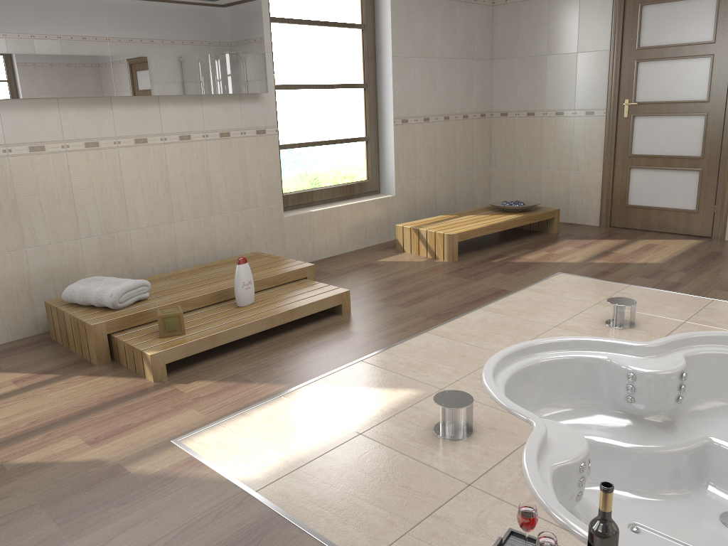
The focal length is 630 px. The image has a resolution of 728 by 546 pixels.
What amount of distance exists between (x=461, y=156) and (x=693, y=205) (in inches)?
83.3

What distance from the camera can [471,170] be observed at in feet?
21.0

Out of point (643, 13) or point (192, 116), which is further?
point (643, 13)

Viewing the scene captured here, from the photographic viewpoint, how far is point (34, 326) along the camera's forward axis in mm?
3593

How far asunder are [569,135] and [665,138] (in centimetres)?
86

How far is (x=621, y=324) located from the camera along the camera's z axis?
3.37 m

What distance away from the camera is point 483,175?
655cm

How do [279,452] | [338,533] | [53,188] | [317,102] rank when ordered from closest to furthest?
[338,533] → [279,452] → [53,188] → [317,102]

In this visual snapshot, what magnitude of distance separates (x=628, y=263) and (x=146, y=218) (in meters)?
3.38

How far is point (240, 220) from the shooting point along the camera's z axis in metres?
4.49

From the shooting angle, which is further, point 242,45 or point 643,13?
point 643,13

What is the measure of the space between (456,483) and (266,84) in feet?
10.5

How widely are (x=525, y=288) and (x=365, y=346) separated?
54.5 inches

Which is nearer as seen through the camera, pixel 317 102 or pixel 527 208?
pixel 317 102

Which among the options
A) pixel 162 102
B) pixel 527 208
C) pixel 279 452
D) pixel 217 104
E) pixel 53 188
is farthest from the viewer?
pixel 527 208

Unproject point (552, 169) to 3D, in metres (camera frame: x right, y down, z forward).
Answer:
(1.83, -1.01, 6.15)

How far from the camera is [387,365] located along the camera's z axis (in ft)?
9.85

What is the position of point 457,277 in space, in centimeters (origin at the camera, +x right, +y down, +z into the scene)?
(66, 3, 443)

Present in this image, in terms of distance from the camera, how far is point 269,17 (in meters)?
4.39

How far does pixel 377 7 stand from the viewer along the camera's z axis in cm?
531

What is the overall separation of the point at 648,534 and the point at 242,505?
1838 mm

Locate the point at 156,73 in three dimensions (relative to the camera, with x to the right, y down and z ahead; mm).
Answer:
(-1249, -1198, 3787)

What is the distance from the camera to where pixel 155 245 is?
405 cm
